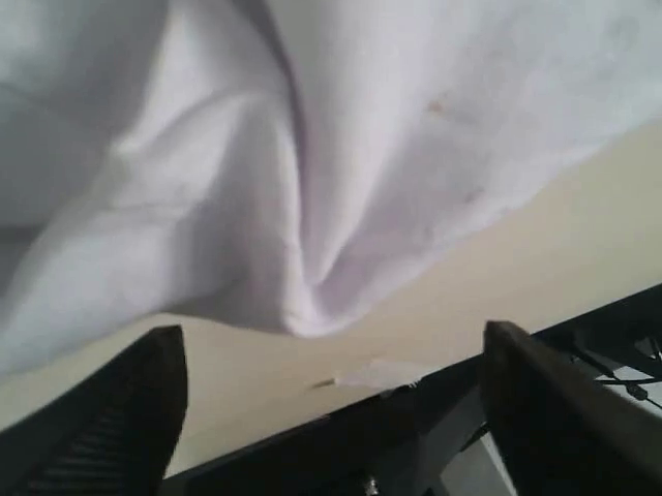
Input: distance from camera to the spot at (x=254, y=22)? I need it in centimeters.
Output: around 12.2 centimeters
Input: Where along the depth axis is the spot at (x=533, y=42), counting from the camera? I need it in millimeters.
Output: around 147 millimeters
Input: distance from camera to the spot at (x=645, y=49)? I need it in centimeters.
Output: around 15.9 centimeters
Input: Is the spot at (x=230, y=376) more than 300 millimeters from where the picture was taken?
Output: no
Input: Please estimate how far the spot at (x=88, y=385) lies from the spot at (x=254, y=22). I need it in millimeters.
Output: around 86 millimeters
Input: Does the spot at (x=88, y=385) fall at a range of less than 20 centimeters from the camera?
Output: yes
